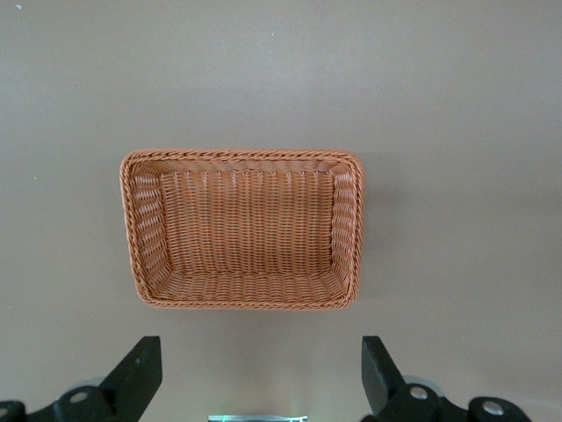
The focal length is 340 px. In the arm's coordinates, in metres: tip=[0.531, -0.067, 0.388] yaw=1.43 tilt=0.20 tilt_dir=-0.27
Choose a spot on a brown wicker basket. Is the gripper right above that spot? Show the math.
Brown wicker basket: pixel (141, 221)
Where the gripper would land: (283, 183)
Gap right in the picture ≈ -0.211 m
Gap up in the picture ≈ -0.044 m
Picture right, in the arm's axes = (cos(yaw), sin(yaw)) = (cos(1.43), sin(1.43)) = (0.140, 0.990)
Picture up, in the arm's axes = (-sin(yaw), cos(yaw)) = (-0.990, 0.140)
Move = gap right × picture right + gap up × picture up = -0.211 × (0.140, 0.990) + (-0.044) × (-0.990, 0.140) = (0.014, -0.215) m
Goal = tip + move = (0.531, -0.067) + (0.014, -0.215) = (0.545, -0.282) m
Distance to move = √(0.014² + (-0.215)²) = 0.215 m
Lined up (within 0.02 m)? 0.215 ≥ 0.02, so no
